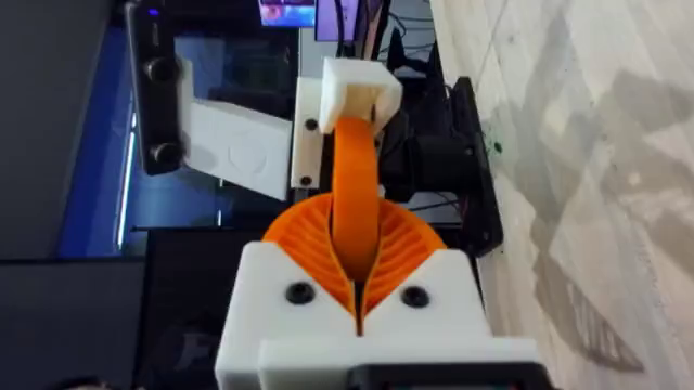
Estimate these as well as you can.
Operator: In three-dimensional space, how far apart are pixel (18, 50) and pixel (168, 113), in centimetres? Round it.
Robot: 240
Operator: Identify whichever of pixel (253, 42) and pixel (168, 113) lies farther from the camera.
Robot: pixel (253, 42)
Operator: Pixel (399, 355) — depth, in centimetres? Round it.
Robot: 10
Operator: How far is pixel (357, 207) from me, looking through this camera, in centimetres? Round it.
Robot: 16
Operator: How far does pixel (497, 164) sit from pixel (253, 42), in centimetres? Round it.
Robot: 286
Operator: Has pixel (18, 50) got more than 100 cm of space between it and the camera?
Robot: Yes.
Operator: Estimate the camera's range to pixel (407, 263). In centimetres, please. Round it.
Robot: 15
